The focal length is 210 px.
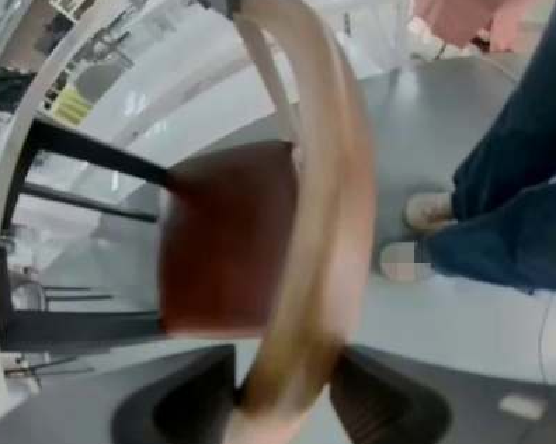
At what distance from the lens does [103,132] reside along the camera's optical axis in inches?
33.89

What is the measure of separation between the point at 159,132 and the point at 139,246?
0.763 m

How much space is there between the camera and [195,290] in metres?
0.376

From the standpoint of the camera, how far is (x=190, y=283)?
382 millimetres

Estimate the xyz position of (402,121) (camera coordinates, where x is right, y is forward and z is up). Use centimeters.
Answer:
(53.9, 81.1, 44.9)

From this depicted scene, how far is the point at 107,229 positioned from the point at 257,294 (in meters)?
1.362

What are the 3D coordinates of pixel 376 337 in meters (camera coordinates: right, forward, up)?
(0.350, 0.636, -0.403)

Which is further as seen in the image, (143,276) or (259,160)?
(143,276)

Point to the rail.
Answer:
[312,205]

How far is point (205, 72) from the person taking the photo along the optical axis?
2.343ft

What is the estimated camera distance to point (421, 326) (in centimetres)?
58.4

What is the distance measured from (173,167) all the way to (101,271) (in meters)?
1.148

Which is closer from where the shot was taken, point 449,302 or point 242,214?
point 242,214

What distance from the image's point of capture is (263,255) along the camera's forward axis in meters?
0.368

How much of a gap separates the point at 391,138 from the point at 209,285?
2.898 ft

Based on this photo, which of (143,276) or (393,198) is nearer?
(393,198)

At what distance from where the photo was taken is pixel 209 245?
1.284ft

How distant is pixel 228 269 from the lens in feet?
1.225
